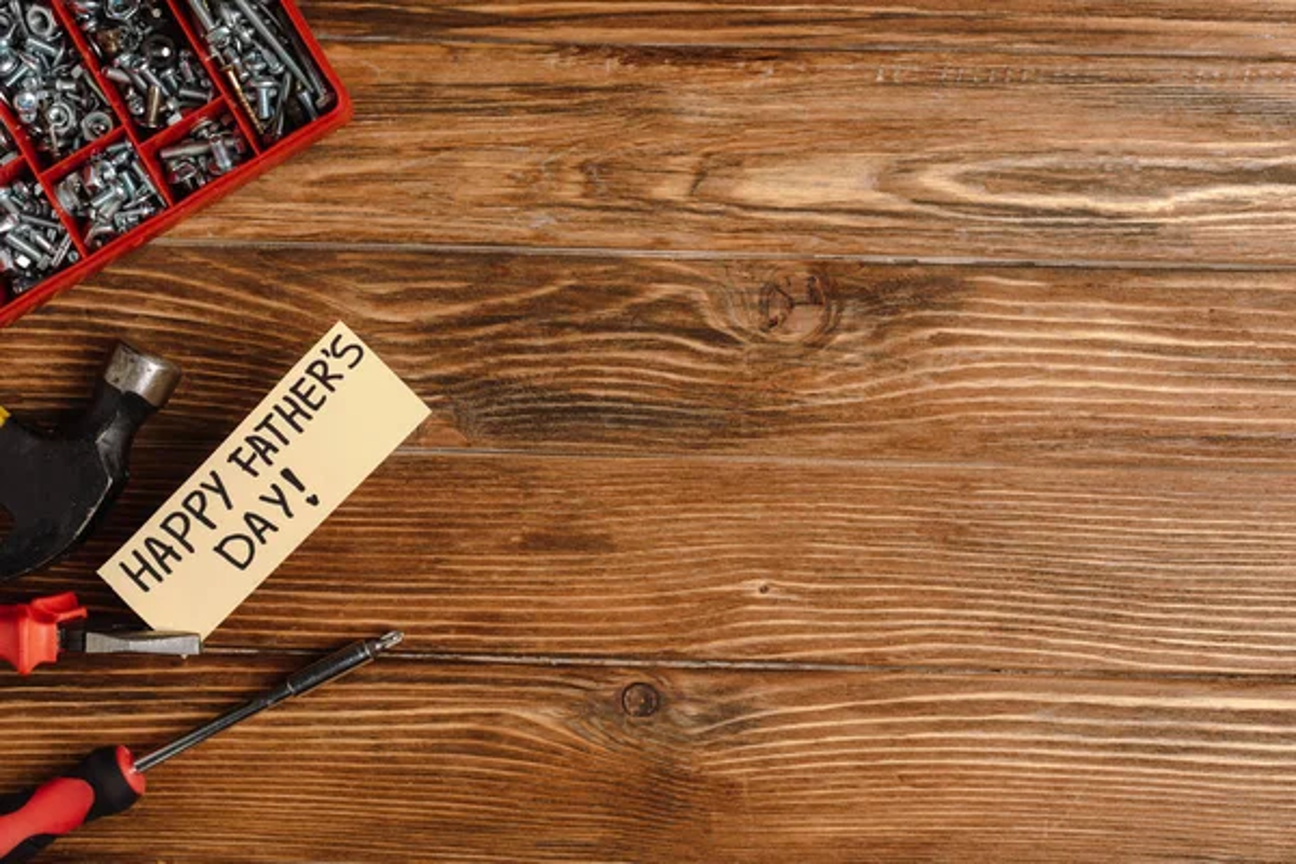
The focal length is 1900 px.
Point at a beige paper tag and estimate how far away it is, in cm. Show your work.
Position in the image: (264, 489)
Opposite edges: (139, 614), (385, 368)
Span in pixels = sqrt((385 - 139)**2 + (614 - 368)**2) = 348 px
Actual span ~ 12.9 cm
Depth = focal length * actual span / span in pixels = 1900 * 12.9 / 348 = 70.4 cm
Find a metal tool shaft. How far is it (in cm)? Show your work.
Position in the image: (279, 694)
Opposite edges: (137, 767), (400, 633)
Span in pixels = sqrt((400 - 137)**2 + (767 - 633)**2) = 295 px
Actual span ~ 11.0 cm
Depth = focal length * actual span / span in pixels = 1900 * 11.0 / 295 = 70.8 cm
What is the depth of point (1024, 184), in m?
0.719
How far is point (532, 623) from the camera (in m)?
0.723
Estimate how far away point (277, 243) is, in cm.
71.5
